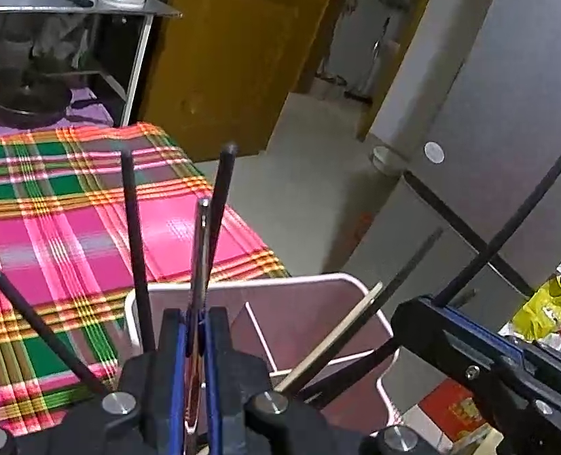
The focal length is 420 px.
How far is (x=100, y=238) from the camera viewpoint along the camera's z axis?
382 millimetres

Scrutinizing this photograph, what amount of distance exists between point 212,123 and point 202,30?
46.4 cm

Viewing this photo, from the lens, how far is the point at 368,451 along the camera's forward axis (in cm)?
7.4

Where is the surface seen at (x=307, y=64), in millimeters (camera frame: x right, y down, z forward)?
(252, -1281, 3160)

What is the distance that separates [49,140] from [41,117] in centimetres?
73.6

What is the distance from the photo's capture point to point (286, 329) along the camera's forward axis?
0.263 m

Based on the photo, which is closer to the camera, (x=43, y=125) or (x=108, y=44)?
(x=43, y=125)

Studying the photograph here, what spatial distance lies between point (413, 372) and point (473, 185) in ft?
1.913

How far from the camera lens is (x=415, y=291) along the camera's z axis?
1.121 meters

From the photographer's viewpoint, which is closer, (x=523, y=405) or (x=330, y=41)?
(x=523, y=405)

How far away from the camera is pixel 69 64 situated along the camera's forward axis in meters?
1.306

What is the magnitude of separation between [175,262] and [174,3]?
117.7 cm

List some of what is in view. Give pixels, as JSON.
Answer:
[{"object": "metal utensil", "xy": [199, 241]}]

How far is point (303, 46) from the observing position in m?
1.875

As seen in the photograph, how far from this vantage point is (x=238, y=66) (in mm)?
1660

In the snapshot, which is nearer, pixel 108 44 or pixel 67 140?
pixel 67 140

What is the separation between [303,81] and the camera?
3230mm

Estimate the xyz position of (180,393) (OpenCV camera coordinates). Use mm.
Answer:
(-20, 36, 83)
